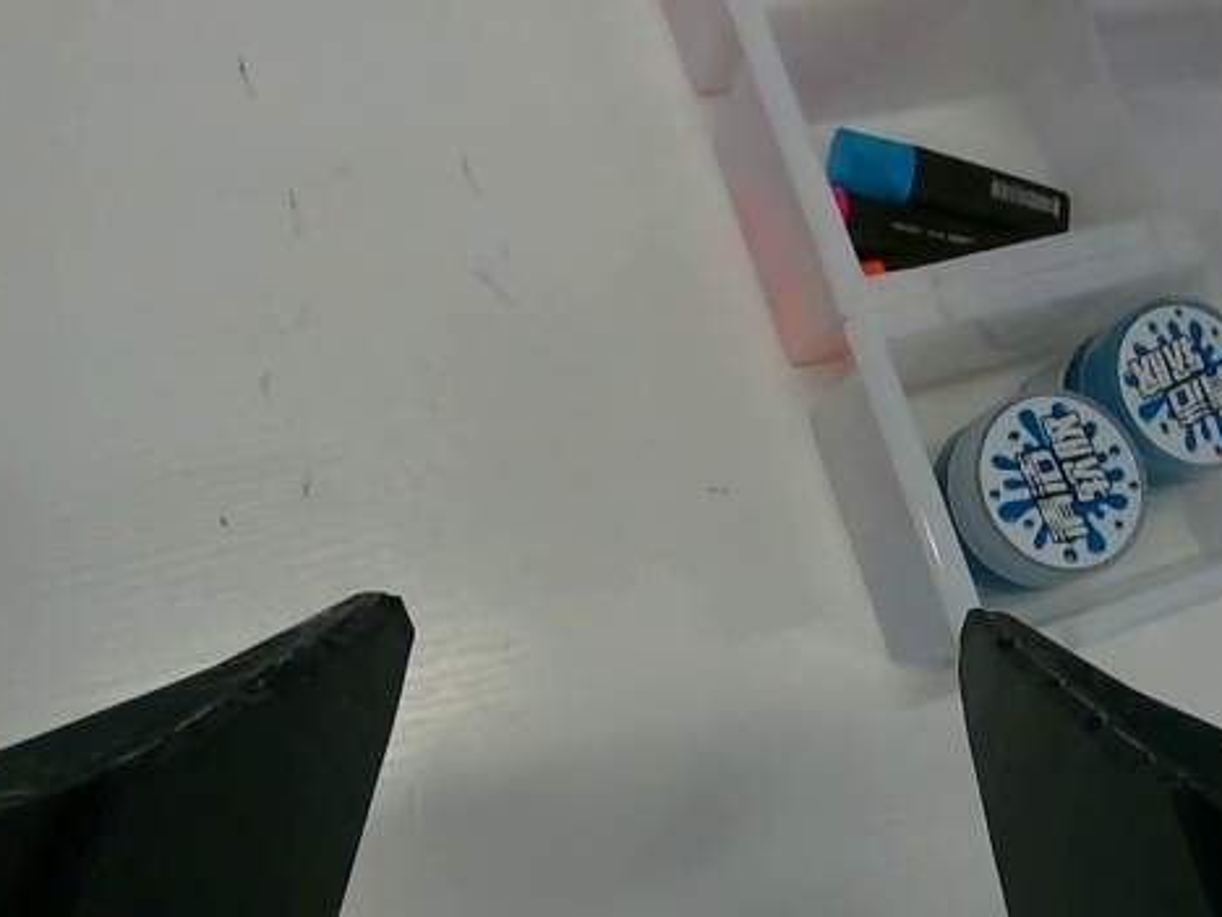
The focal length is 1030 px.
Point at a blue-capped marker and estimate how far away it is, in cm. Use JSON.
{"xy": [878, 168], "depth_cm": 40.6}
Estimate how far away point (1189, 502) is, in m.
0.42
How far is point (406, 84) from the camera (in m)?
0.39
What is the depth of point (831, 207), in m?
0.33
